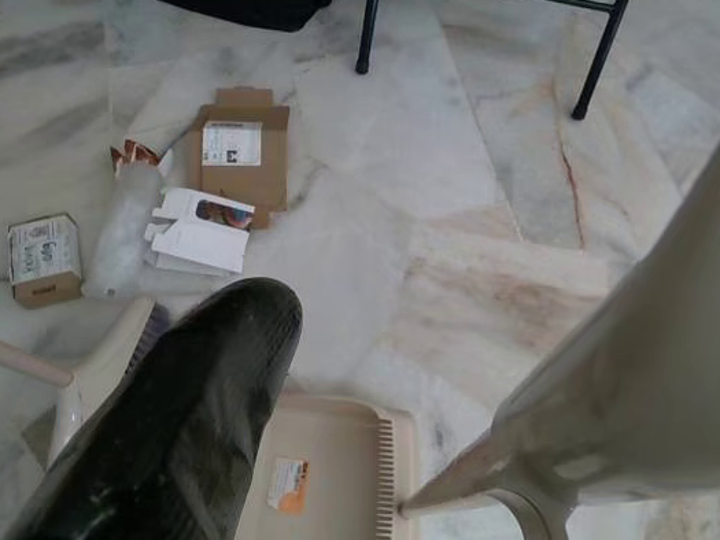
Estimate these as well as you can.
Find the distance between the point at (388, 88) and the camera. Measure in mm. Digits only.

958

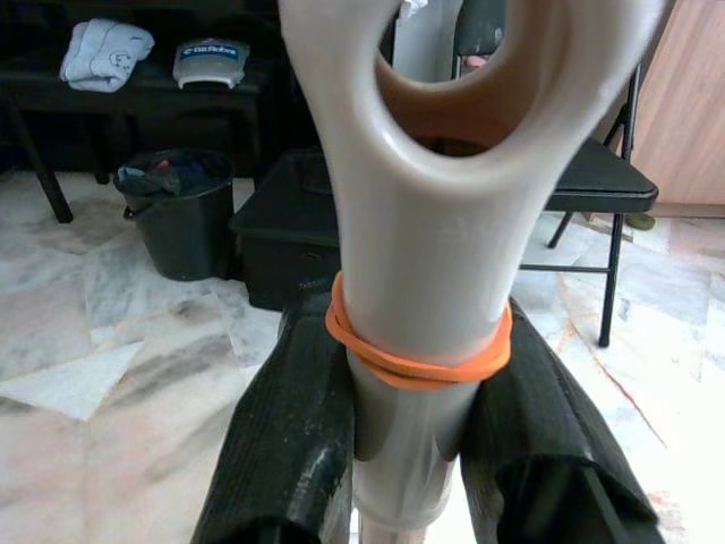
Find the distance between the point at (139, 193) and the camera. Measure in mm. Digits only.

1031

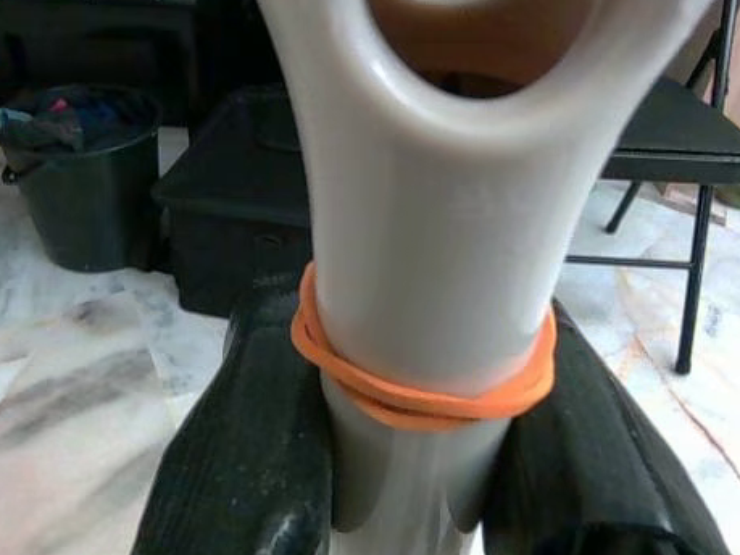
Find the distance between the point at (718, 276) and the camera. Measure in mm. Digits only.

1265

